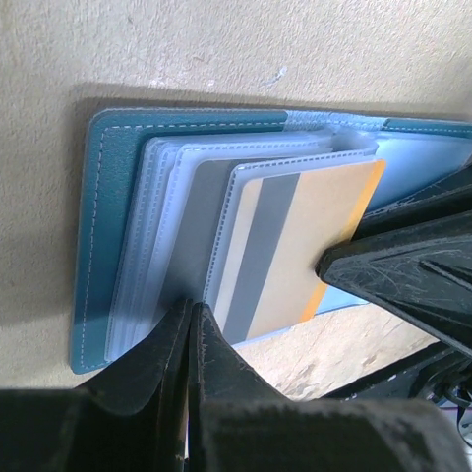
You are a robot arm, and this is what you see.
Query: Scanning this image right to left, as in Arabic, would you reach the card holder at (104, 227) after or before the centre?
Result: after
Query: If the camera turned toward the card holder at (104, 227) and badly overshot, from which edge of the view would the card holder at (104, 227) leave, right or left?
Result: right
